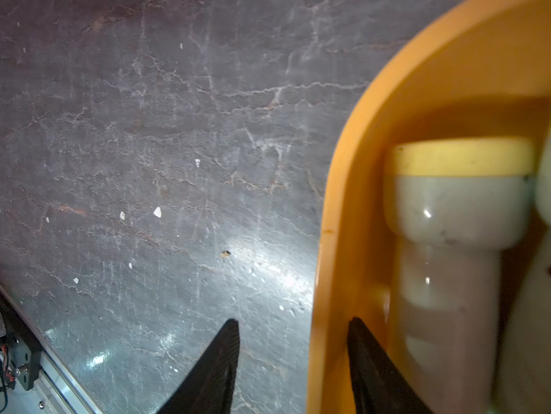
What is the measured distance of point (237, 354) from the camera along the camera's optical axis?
94mm

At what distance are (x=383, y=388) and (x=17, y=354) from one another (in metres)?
0.489

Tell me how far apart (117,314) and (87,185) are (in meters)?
0.124

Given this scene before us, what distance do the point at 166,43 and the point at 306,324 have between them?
8.42 inches

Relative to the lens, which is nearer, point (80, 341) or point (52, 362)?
point (80, 341)

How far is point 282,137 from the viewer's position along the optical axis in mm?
143

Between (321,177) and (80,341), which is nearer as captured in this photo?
(321,177)

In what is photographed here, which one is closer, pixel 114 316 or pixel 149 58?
pixel 149 58

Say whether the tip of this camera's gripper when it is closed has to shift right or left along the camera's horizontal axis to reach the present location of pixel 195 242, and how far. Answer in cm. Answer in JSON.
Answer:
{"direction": "left", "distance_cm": 6.8}

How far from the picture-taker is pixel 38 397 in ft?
1.084

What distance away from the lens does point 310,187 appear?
138 millimetres

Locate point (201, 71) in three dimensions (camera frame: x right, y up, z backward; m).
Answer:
(-0.052, 0.089, -0.167)

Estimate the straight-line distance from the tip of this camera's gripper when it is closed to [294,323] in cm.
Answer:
6.0

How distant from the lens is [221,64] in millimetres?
158

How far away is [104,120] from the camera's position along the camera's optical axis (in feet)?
0.734

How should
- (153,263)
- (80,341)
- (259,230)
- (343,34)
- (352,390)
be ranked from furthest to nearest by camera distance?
(80,341), (153,263), (259,230), (343,34), (352,390)

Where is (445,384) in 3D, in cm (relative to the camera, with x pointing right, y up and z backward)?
(5.8, -5.6, -7.7)

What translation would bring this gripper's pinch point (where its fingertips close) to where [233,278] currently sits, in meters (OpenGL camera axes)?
(-0.036, 0.001, -0.075)

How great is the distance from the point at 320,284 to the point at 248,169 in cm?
10.3

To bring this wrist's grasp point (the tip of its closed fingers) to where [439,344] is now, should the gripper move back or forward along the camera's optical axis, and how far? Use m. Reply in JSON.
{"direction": "back", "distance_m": 0.019}

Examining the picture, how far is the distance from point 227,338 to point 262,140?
0.106 meters

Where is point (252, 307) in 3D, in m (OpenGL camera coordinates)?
(-0.016, -0.066, -0.166)

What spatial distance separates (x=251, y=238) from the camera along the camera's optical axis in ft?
0.526

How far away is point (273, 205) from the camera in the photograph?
0.150 metres

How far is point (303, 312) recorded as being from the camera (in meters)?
0.148

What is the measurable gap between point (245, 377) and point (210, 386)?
0.130 meters

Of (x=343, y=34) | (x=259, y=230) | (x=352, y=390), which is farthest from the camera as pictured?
(x=259, y=230)
